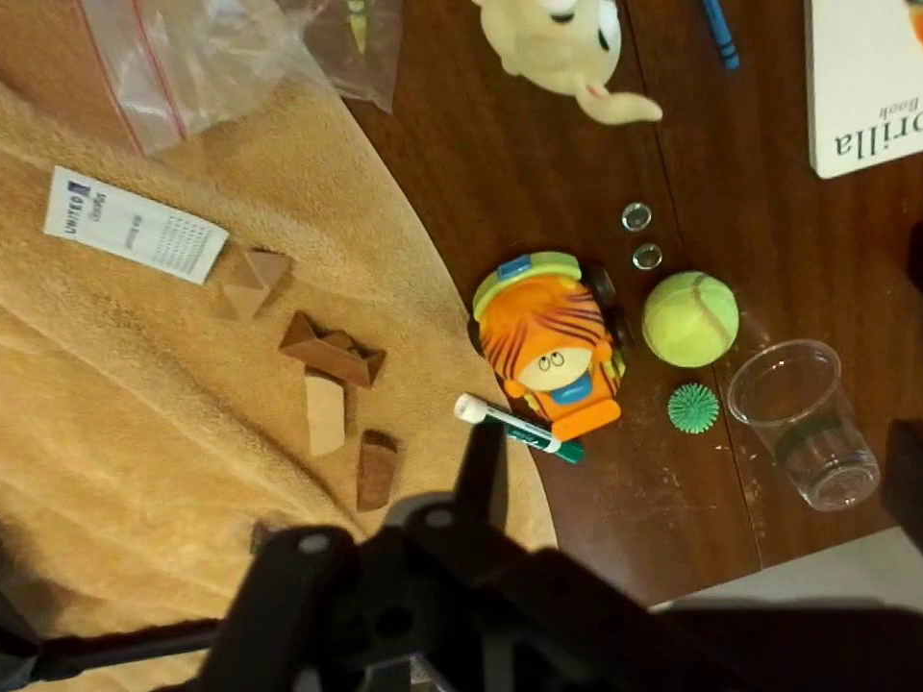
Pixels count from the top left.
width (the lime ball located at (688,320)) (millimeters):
61
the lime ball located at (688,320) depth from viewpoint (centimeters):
44
